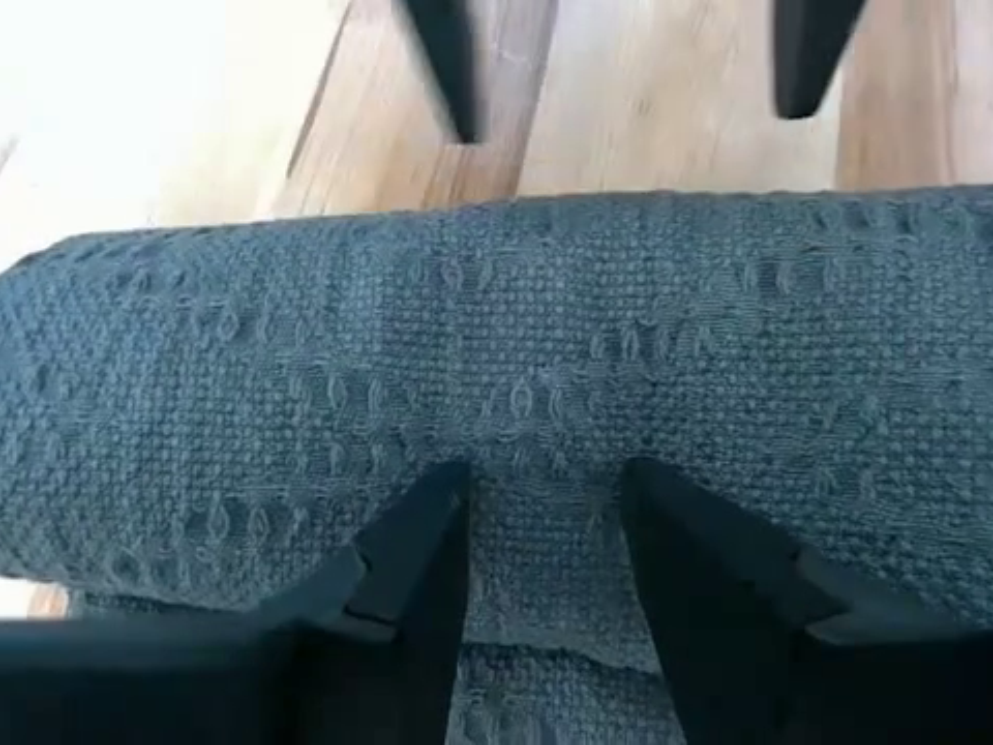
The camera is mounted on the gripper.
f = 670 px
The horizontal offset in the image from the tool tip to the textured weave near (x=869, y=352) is 1.9 inches to the right.
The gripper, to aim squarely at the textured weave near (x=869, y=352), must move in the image up.
